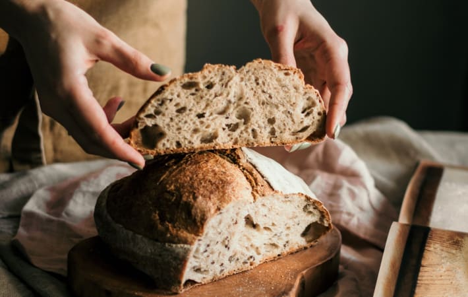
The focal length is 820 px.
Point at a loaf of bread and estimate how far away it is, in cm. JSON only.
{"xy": [207, 215], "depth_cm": 63.2}
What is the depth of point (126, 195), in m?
0.680
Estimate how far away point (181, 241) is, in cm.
62.7
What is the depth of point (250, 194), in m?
0.660
